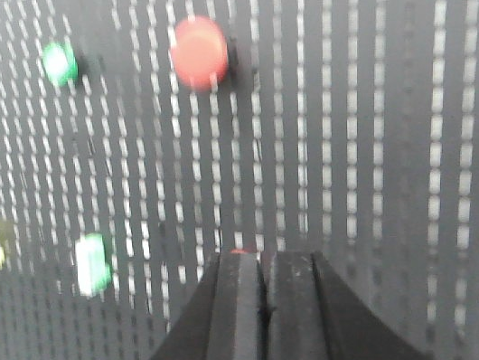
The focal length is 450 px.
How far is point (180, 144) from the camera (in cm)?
32.4
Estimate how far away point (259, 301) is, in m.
0.089
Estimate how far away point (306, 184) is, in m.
0.291
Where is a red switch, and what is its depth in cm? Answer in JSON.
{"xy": [199, 53], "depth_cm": 28.2}
